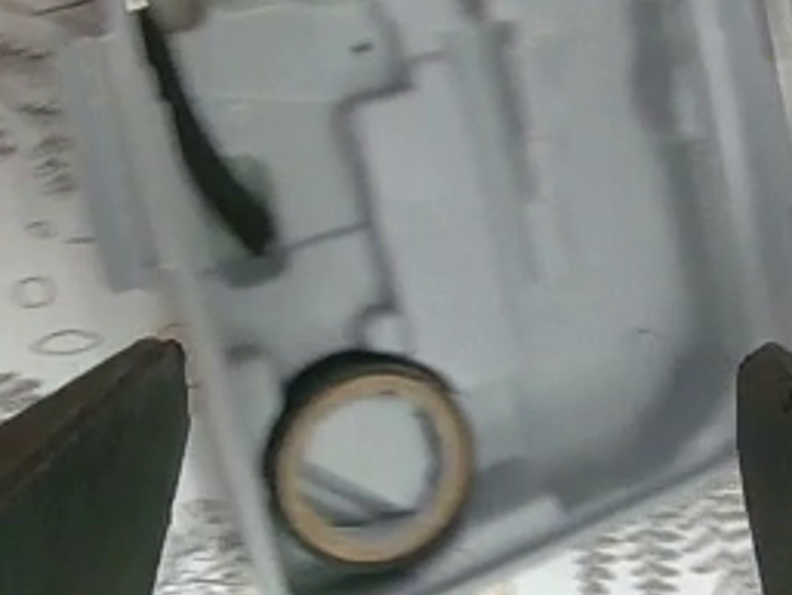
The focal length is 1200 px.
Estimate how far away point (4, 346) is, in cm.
21.9
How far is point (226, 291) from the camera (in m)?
0.227
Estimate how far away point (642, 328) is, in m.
0.275
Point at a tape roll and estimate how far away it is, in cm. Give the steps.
Position in the image: (349, 380)
Opposite edges: (369, 352), (369, 568)
Apparent span = 568 − 352 = 216 px
Actual span ≈ 4.3 cm
Depth = focal length × actual span / apparent span = 1200 × 4.3 / 216 = 23.9 cm
